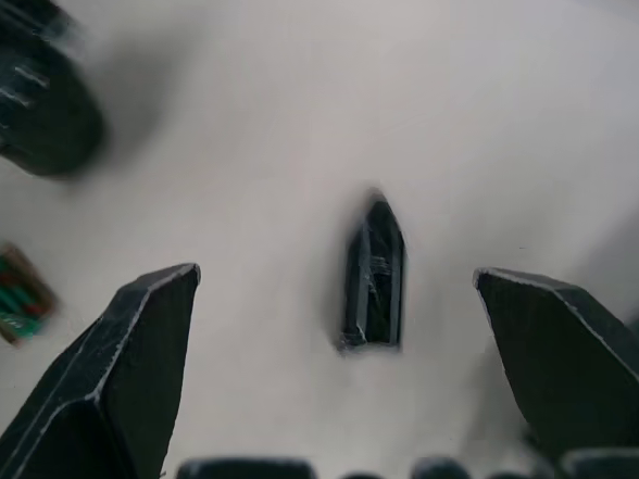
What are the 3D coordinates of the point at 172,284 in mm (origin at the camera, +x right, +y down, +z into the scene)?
(-30, 9, 86)

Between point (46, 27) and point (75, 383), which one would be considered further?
point (46, 27)

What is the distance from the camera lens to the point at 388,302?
18.1 centimetres

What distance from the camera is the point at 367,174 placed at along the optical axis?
0.207 metres

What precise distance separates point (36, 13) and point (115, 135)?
0.210ft

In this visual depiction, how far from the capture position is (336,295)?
192 millimetres

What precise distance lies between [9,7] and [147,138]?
0.074 meters

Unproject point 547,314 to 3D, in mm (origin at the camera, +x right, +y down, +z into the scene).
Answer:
(41, 14, 78)

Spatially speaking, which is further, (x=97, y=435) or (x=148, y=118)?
(x=148, y=118)

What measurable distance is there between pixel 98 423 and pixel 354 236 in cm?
14.9

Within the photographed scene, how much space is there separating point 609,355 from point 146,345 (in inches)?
2.84

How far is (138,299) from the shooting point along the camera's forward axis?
0.072 m

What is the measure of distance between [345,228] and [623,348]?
14.1 centimetres

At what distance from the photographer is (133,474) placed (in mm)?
64

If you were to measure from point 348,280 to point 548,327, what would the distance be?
0.114 meters

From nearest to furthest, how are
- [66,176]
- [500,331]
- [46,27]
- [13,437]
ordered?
[13,437] < [500,331] < [46,27] < [66,176]

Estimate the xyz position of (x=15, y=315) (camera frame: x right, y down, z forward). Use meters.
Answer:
(-0.128, 0.032, 0.178)

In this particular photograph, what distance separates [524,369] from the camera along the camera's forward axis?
0.285 feet

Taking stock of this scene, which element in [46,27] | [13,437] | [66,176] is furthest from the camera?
[66,176]

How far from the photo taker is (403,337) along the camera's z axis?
188mm

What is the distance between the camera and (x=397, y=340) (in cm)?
18.4

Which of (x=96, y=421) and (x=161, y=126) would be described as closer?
(x=96, y=421)

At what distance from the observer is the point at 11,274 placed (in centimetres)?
18.2
